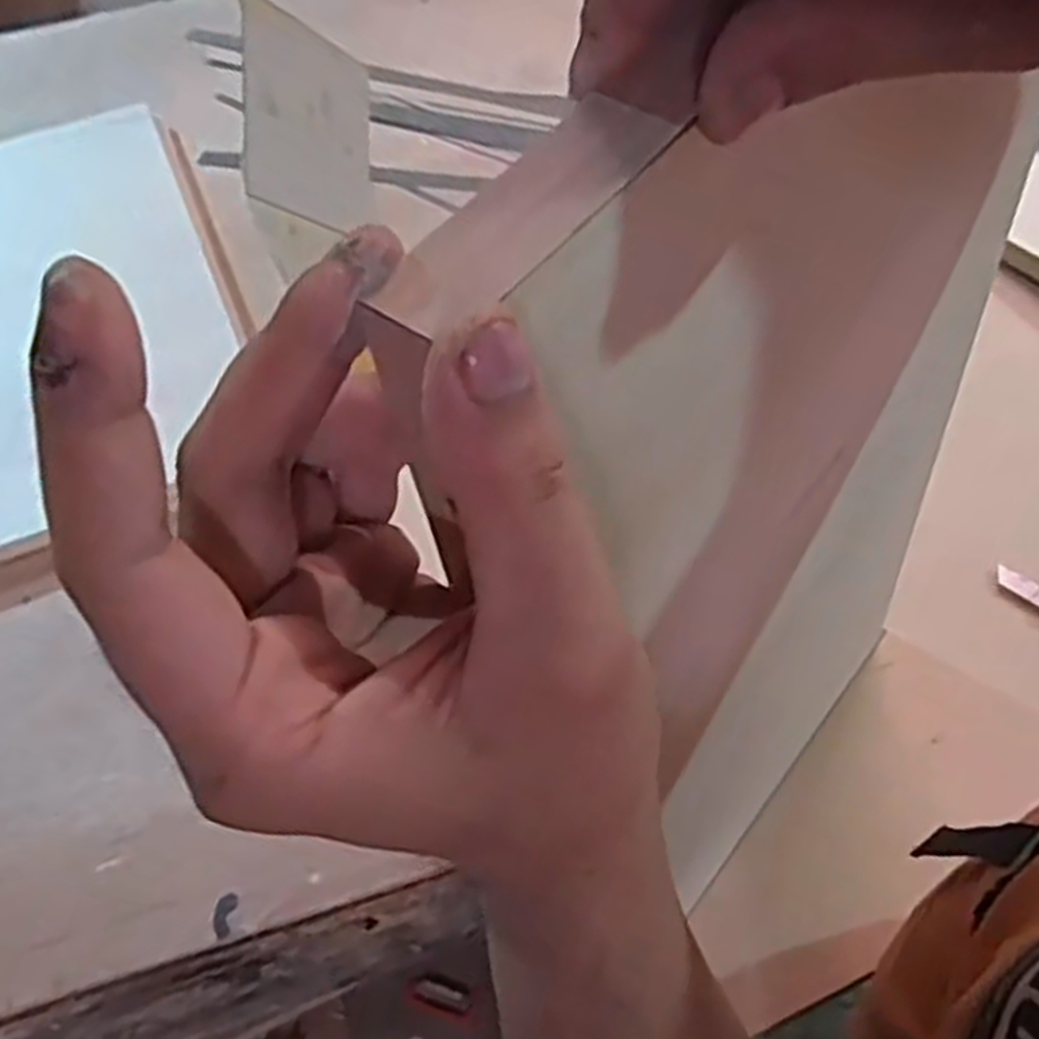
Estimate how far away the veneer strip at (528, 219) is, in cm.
18.9
